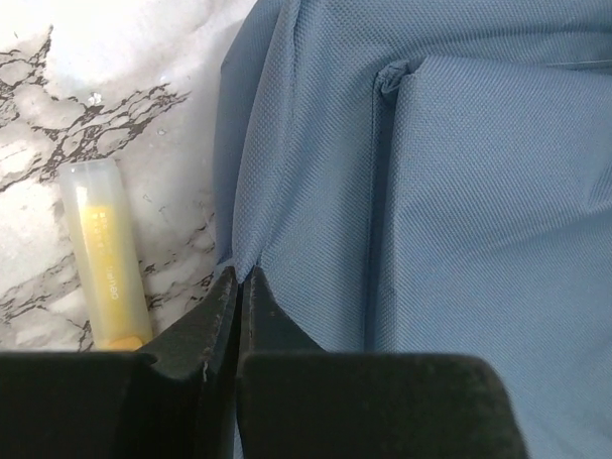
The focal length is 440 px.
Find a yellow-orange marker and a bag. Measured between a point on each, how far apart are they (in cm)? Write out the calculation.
Yellow-orange marker: pixel (89, 179), depth ~ 17.1 cm
Bag: pixel (451, 168), depth ~ 15.1 cm
Offset across the image ~ 13.4 cm
Depth offset = 17.1 - 15.1 = 2.0 cm
Total distance = sqrt(offset across the image**2 + depth offset**2) = sqrt(13.4**2 + 2.0**2) = 13.5 cm
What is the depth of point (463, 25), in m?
0.153
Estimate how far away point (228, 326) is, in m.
0.097
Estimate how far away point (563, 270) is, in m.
0.183
